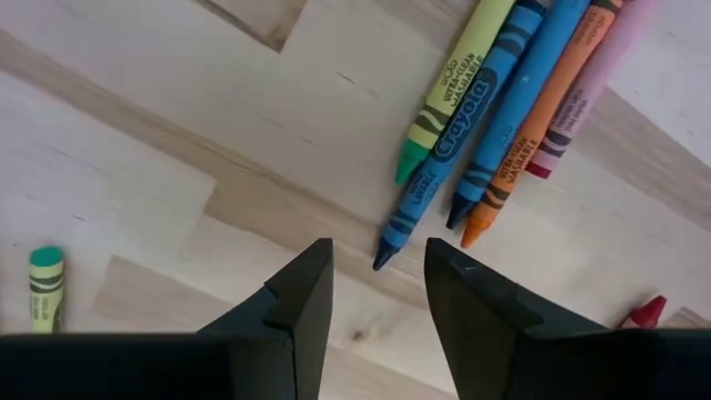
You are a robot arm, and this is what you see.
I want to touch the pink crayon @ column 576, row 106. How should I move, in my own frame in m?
0.054 m right, 0.044 m up, 0.011 m forward
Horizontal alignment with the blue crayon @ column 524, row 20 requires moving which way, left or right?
right
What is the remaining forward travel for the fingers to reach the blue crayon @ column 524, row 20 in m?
0.009 m
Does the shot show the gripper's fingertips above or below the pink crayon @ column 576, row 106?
below
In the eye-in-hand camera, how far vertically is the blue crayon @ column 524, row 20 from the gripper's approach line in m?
0.066 m up
